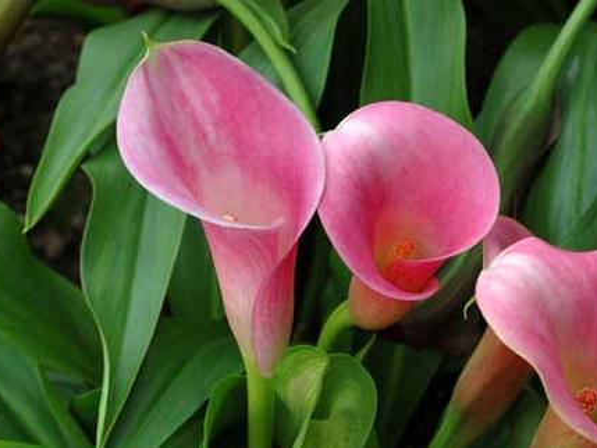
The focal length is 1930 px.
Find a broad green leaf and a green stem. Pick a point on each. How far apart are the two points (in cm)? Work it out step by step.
Broad green leaf: at (125, 273), depth ≈ 68.1 cm
Green stem: at (336, 326), depth ≈ 64.1 cm
Offset in the image plane ≈ 7.7 cm
Depth offset = 68.1 - 64.1 = 4.0 cm
Straight-line distance = √(offset in the image plane² + depth offset²) = √(7.7² + 4.0²) = 8.7 cm
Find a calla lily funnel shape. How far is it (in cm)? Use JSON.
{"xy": [228, 176], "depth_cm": 59.4}
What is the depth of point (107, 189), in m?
0.700
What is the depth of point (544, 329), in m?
0.556
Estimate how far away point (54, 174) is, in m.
0.706
